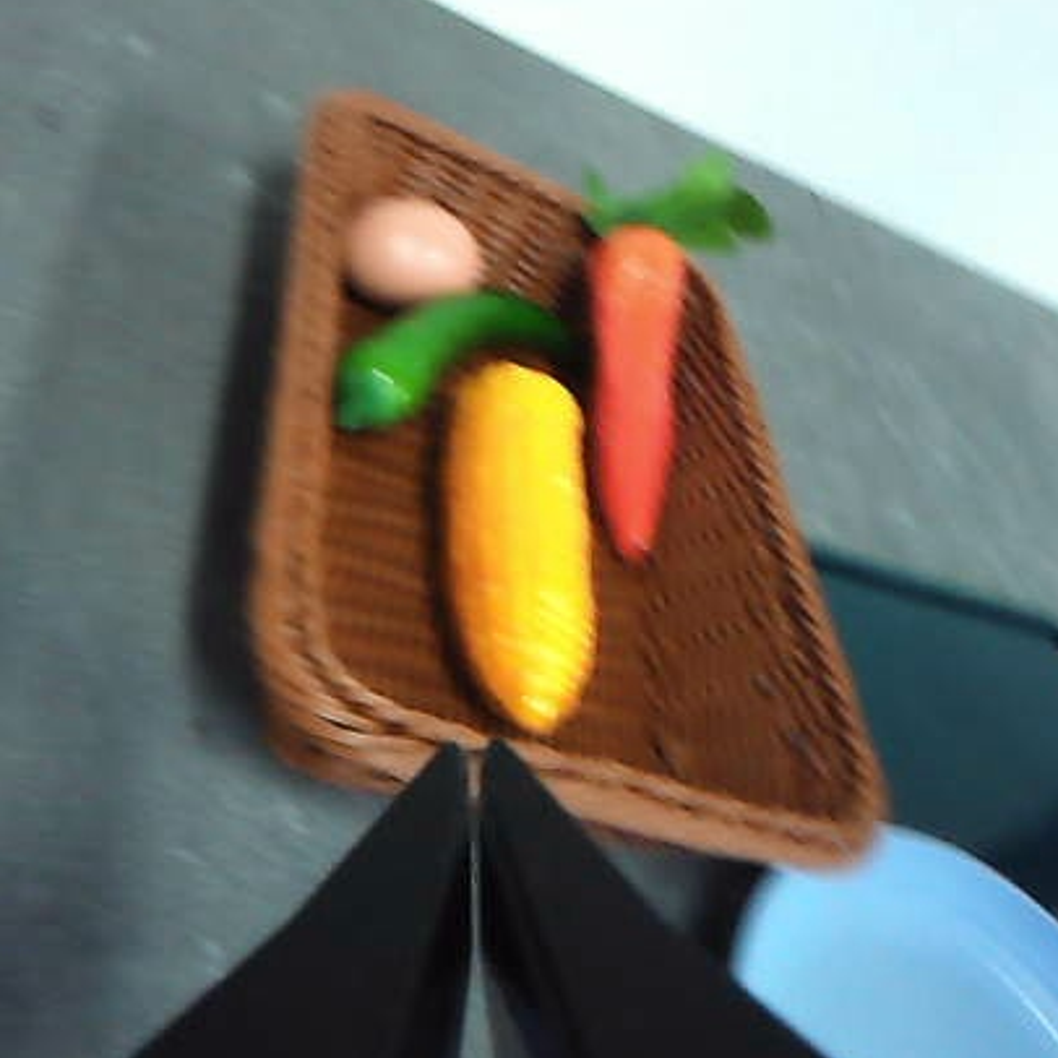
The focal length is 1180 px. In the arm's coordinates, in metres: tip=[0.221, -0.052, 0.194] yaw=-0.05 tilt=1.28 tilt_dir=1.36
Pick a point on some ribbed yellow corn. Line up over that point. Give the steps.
Ribbed yellow corn: pixel (514, 540)
Where the gripper would land: below the image
Error right in the image: about 0.074 m
Error up in the image: about 0.189 m
Image right, in the arm's axes = (cos(yaw), sin(yaw)) = (cos(-0.05), sin(-0.05)) = (0.999, -0.050)
Image up, in the arm's axes = (-sin(yaw), cos(yaw)) = (0.050, 0.999)
Move = error right * image right + error up * image up = 0.074 * (0.999, -0.050) + 0.189 * (0.050, 0.999) = (0.083, 0.185) m
Target = tip + move = (0.221, -0.052) + (0.083, 0.185) = (0.304, 0.133) m
Distance to move = sqrt(0.083^2 + 0.185^2) = 0.203 m
Already lined up (within 0.02 m)? 0.203 >= 0.02, so no
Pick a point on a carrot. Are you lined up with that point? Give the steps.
Carrot: pixel (637, 379)
Where the gripper would land: below the image
Error right in the image: about 0.129 m
Error up in the image: about 0.307 m
Image right, in the arm's axes = (cos(yaw), sin(yaw)) = (cos(-0.05), sin(-0.05)) = (0.999, -0.050)
Image up, in the arm's axes = (-sin(yaw), cos(yaw)) = (0.050, 0.999)
Move = error right * image right + error up * image up = 0.129 * (0.999, -0.050) + 0.307 * (0.050, 0.999) = (0.144, 0.300) m
Target = tip + move = (0.221, -0.052) + (0.144, 0.300) = (0.365, 0.248) m
Distance to move = sqrt(0.144^2 + 0.300^2) = 0.333 m
Lined up (within 0.02 m)? 0.333 >= 0.02, so no
